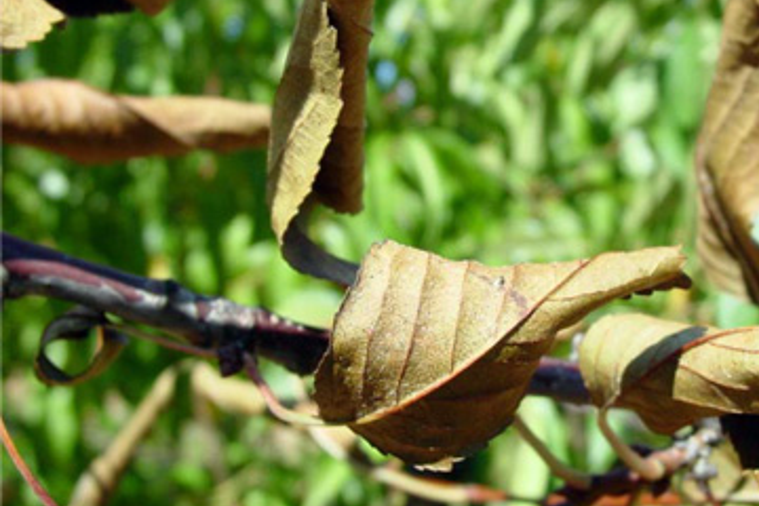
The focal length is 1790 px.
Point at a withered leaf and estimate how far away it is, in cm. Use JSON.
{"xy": [751, 110], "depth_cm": 32.8}
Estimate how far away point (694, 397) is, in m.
0.275
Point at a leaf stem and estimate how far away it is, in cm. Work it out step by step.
Location: (275, 401)
Opposite edges: (243, 363), (329, 424)
Span in pixels = sqrt((329 - 243)**2 + (424 - 363)**2) = 105 px
Real span ~ 1.6 cm
Distance from the camera = focal length * real span / span in pixels = 1790 * 1.6 / 105 = 27.3 cm
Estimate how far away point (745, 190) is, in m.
0.330
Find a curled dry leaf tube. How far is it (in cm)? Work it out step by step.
Location: (458, 342)
Opposite edges: (319, 401), (677, 249)
Span in pixels = sqrt((677 - 319)**2 + (401 - 249)**2) = 389 px
Real span ~ 5.6 cm
Distance from the camera = focal length * real span / span in pixels = 1790 * 5.6 / 389 = 25.8 cm
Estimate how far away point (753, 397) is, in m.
0.269
